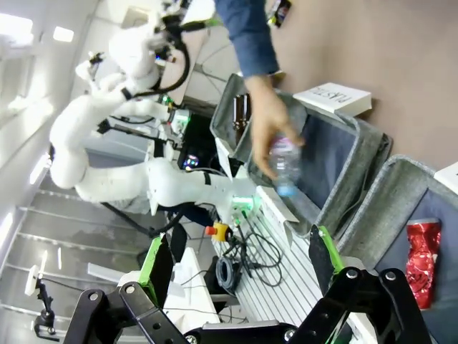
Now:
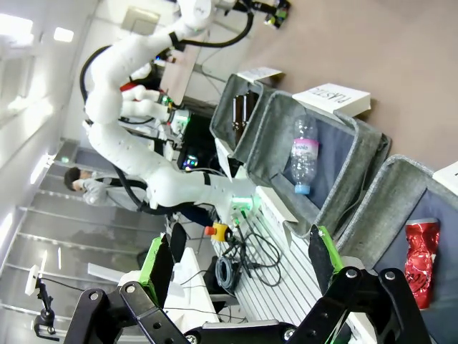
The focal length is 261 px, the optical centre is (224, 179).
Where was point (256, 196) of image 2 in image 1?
[257, 195]
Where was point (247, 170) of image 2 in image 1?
[248, 170]
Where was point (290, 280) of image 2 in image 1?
[291, 280]
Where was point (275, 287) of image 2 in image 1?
[276, 287]
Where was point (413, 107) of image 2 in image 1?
[415, 106]
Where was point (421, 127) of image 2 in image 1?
[422, 127]
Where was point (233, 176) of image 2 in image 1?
[234, 176]
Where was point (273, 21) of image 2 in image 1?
[274, 21]
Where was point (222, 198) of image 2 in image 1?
[222, 197]
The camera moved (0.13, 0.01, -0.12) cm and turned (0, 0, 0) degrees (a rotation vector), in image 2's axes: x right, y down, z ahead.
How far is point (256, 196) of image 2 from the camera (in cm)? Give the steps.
Same point in image 1: (257, 195)
Lens distortion: small
With the camera's turn undone = (257, 195) rotated by (0, 0, 0) degrees = (257, 195)
Shift in x = 257 - 256 = 1 px, too small to triangulate
Estimated depth ≈ 88.0 cm
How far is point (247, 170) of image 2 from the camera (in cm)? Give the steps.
Same point in image 1: (248, 170)
Lens distortion: small
With the camera's turn undone = (248, 170) rotated by (0, 0, 0) degrees = (248, 170)
Shift in x = 248 - 247 = 1 px, too small to triangulate
Estimated depth ≈ 60.3 cm
